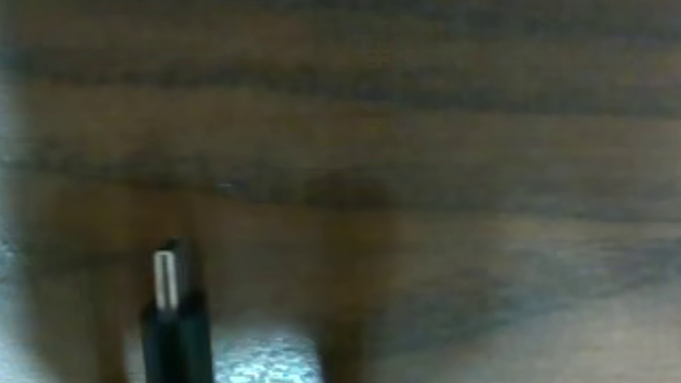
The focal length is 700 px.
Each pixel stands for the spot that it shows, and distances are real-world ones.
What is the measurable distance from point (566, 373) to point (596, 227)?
20 mm

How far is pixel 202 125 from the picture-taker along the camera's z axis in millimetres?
76

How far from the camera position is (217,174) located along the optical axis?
78 mm

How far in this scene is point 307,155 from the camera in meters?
0.079

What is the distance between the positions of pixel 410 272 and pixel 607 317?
25mm

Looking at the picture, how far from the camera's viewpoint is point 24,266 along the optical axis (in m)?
0.078

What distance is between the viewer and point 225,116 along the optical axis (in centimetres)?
7.6

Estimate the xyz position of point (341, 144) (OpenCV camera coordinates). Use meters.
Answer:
(0.000, -0.005, 0.079)

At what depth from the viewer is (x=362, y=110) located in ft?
0.255

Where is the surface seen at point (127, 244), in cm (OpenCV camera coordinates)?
(-2.5, 0.6, 7.9)

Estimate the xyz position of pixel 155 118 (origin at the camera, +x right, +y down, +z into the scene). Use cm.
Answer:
(-2.0, -0.8, 7.5)

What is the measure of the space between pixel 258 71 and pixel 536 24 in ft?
0.094

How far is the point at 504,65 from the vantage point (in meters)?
0.078

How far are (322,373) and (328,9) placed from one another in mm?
45

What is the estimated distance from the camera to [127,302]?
82mm

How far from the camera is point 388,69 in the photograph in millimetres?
77

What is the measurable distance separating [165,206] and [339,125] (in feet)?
0.071

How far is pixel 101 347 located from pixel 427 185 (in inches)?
1.75
